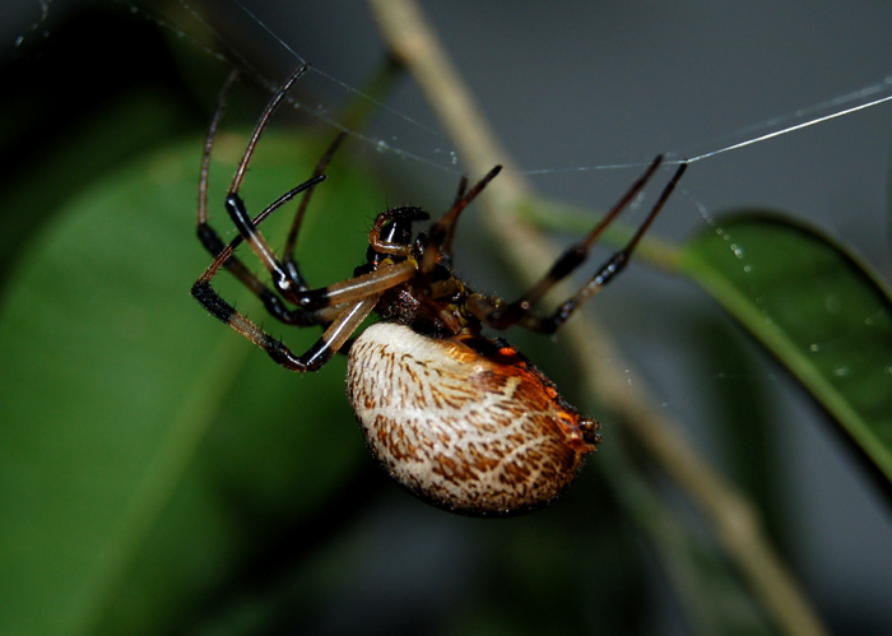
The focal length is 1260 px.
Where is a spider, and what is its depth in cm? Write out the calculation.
Location: (424, 340)
Edges: (203, 172), (581, 463)
Size in pixels = √((581 - 203)² + (463 - 172)²) = 477 px
Actual size ≈ 2.5 cm
Depth = focal length × actual size / size in pixels = 1260 × 2.5 / 477 = 6.6 cm
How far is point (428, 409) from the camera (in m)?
0.063
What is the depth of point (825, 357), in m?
0.066
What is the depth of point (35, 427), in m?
0.071
